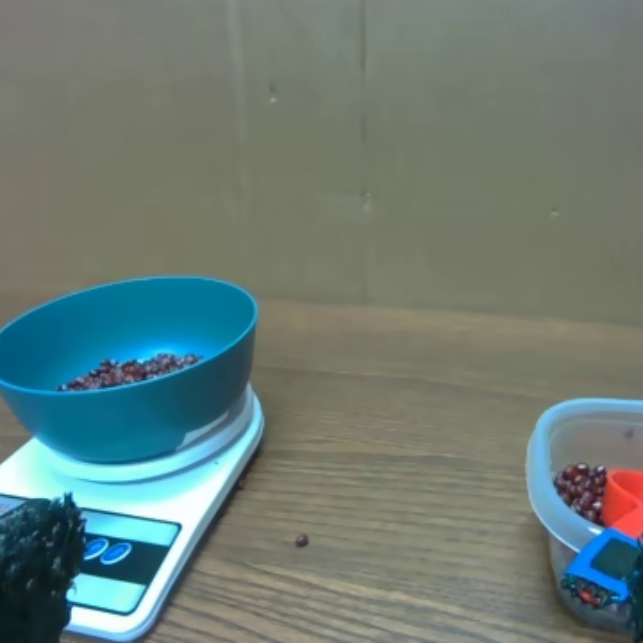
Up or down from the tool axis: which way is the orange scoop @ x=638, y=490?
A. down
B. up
A.
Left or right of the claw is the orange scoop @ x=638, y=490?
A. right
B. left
A.
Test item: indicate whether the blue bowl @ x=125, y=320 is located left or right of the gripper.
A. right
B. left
B.
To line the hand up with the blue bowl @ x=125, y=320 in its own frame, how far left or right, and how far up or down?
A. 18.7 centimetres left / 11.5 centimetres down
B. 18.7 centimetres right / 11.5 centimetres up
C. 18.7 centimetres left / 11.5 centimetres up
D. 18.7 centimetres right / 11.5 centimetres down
A.
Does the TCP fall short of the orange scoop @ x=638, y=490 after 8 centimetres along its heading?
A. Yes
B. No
A.
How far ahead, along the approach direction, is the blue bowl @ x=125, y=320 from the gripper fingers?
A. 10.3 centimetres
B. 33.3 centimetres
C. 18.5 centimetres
B.
